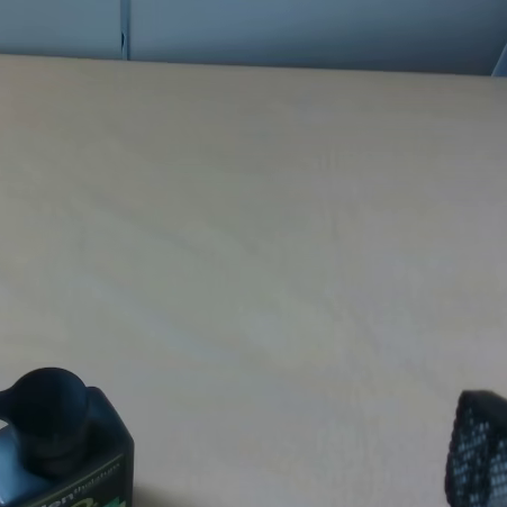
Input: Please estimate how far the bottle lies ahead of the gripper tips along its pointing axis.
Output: 131 millimeters
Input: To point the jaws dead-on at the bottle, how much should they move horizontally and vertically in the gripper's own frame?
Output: 46 millimeters left, 110 millimeters down
